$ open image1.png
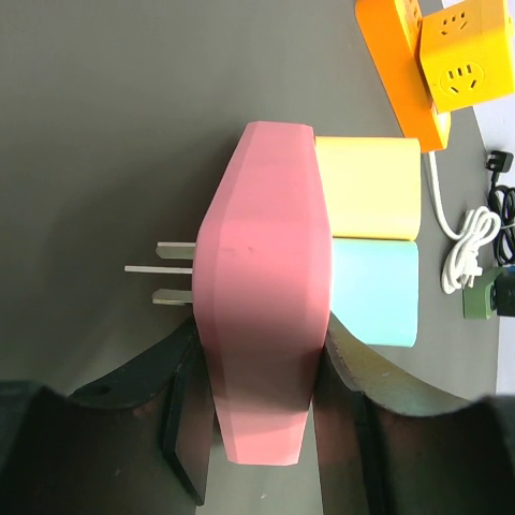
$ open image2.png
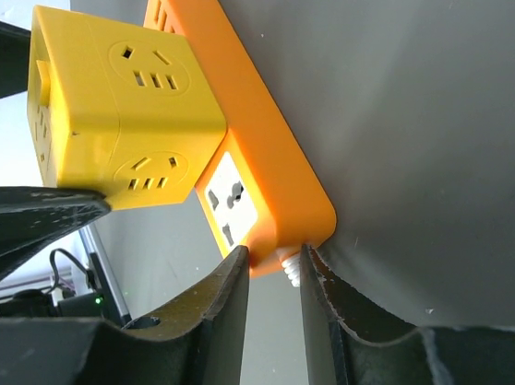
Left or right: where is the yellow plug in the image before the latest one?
right
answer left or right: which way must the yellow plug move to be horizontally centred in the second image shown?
right
